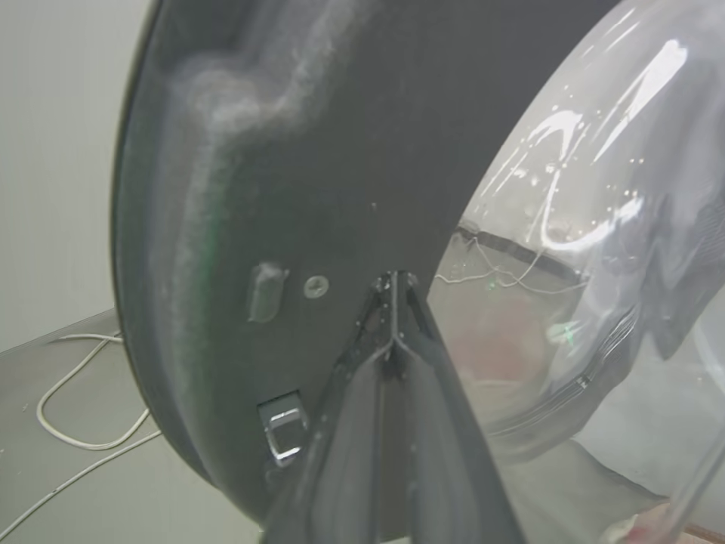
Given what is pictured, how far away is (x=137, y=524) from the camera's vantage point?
562 millimetres

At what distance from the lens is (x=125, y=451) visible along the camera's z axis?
66.2cm

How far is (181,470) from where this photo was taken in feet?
2.09

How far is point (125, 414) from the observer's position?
2.414 feet
